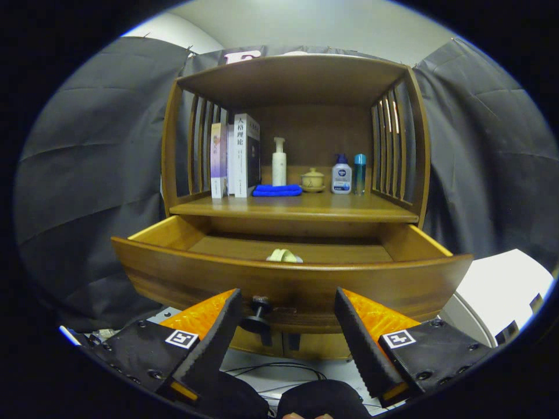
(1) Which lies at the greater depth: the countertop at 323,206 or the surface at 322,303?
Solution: Probably the countertop at 323,206.
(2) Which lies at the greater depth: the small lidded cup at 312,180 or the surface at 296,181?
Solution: Probably the surface at 296,181.
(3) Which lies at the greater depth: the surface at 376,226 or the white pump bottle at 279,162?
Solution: Probably the white pump bottle at 279,162.
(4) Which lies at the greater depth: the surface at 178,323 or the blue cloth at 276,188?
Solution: Probably the blue cloth at 276,188.
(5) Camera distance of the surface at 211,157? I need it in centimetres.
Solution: It's 48.4cm away.
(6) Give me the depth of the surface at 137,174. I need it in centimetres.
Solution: Its depth is about 76.5cm.
